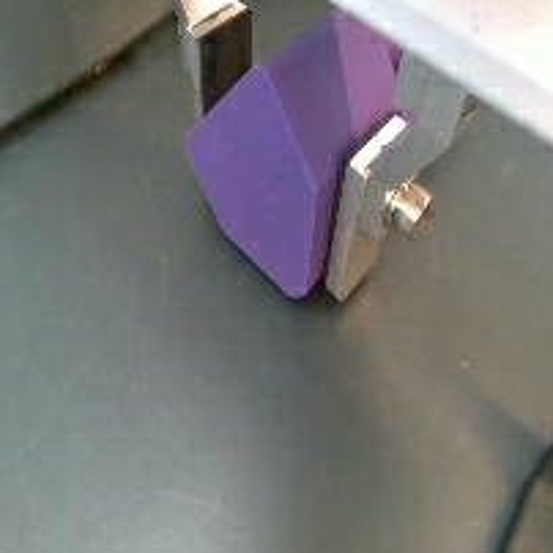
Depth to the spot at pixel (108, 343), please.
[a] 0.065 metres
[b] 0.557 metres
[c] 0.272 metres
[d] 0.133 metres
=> d
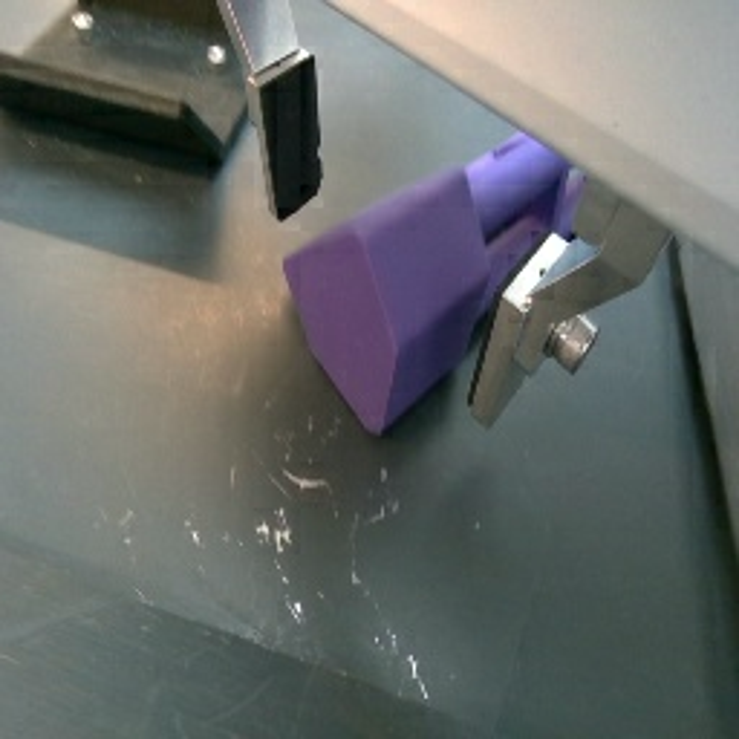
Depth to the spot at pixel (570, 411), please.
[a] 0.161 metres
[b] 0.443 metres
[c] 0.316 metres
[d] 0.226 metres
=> a
